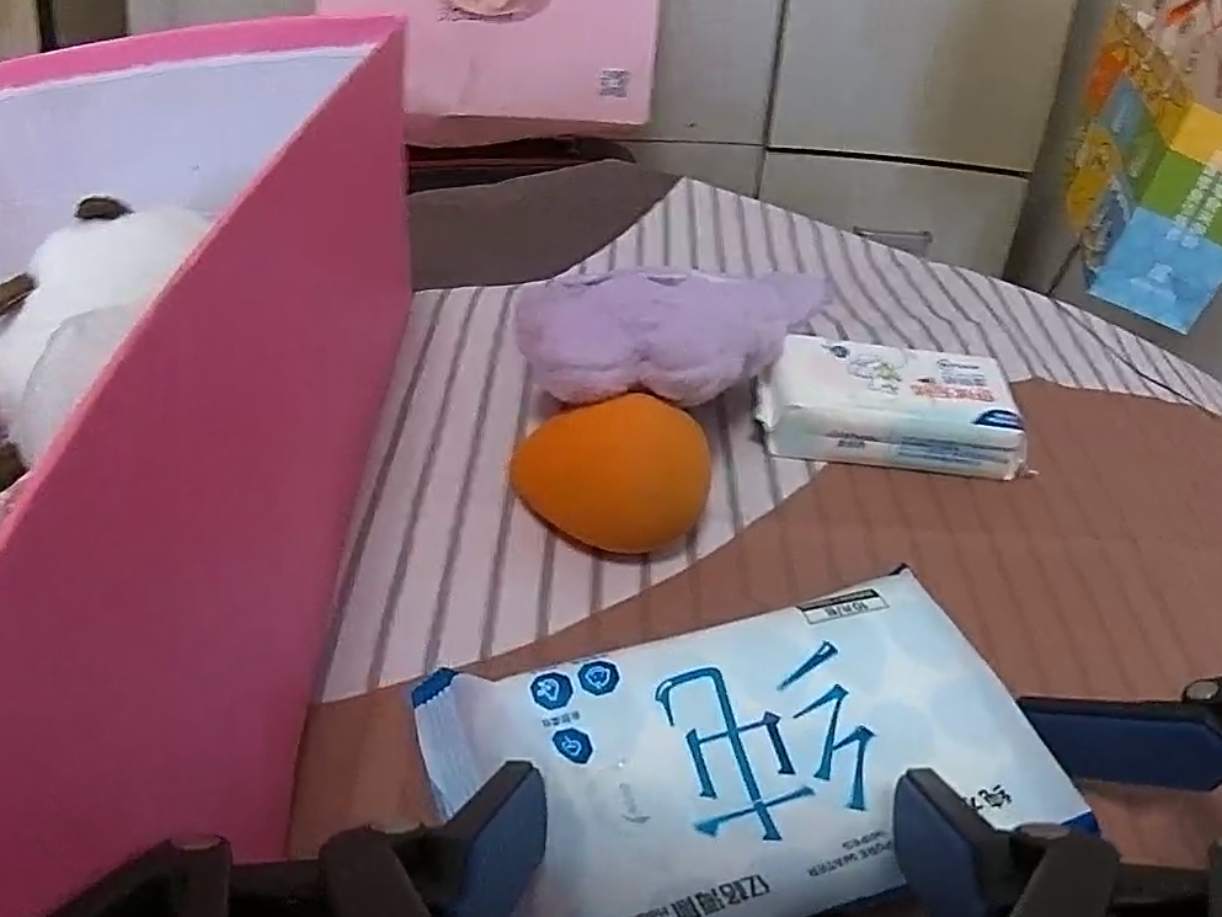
Question: Moving your eyes downward from the top of the picture, which do you hit first: the white plush toy located at <57, 321> or the round orange ball located at <617, 476>?
Answer: the white plush toy

Question: If the robot pushed the white plush toy located at <57, 321> sideways toward the round orange ball located at <617, 476>, would it push to the left or right, as seen by the camera?
Answer: right

Question: Knock the white plush toy located at <57, 321> into the round orange ball located at <617, 476>: which way does the round orange ball located at <617, 476> go on camera, right or left?
Answer: right

